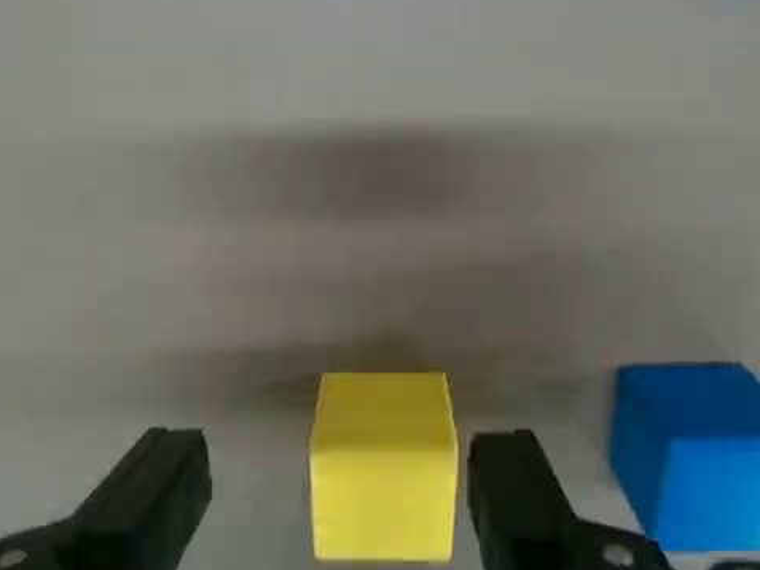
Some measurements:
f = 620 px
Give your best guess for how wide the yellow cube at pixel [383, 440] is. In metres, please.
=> Around 0.047 m across.
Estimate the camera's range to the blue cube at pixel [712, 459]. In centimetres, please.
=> The camera is 20.0 cm from the blue cube at pixel [712, 459].
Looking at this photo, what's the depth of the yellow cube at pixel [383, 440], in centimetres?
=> Looks like 20.1 cm.
